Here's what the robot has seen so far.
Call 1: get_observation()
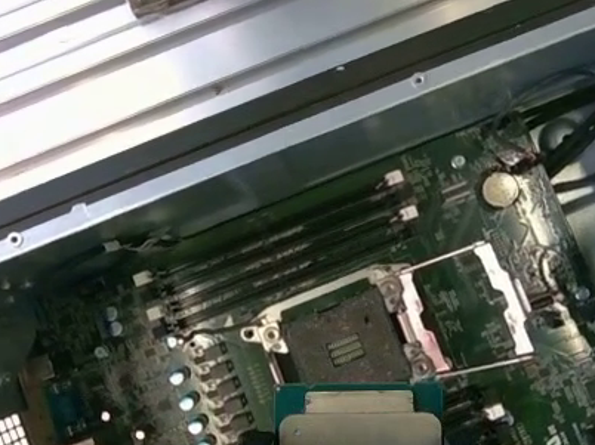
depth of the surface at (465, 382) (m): 0.32
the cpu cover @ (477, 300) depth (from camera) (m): 0.32
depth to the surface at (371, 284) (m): 0.33
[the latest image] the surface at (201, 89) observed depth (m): 0.37
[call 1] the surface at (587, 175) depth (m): 0.34
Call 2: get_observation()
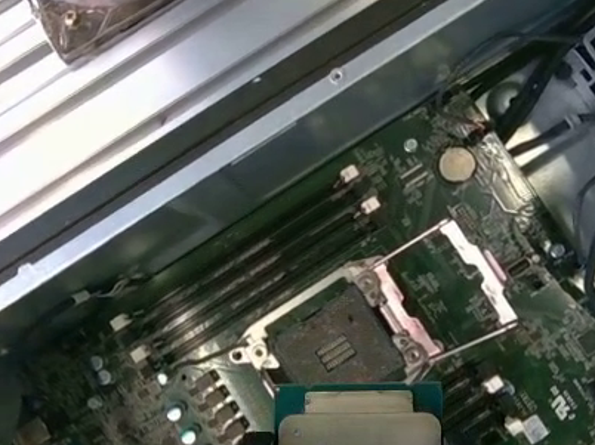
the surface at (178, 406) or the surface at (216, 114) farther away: surface at (178, 406)
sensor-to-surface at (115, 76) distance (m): 0.37
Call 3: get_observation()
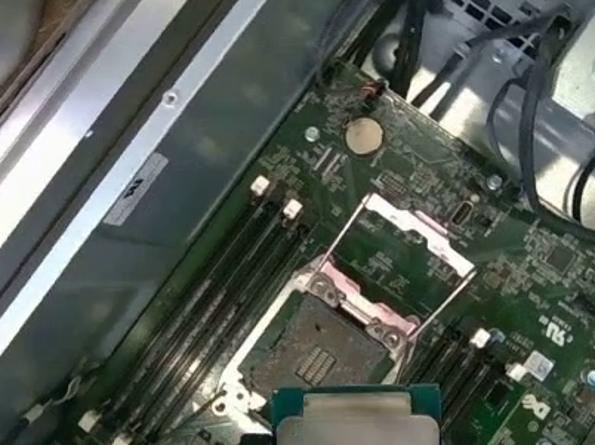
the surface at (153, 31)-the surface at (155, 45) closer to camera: surface at (155, 45)
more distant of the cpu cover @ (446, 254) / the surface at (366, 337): surface at (366, 337)
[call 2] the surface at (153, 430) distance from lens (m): 0.33
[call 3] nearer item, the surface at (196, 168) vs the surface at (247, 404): surface at (196, 168)
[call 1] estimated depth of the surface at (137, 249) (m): 0.32
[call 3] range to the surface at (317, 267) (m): 0.31
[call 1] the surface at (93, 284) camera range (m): 0.34
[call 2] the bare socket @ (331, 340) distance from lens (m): 0.32
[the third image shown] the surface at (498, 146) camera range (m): 0.32
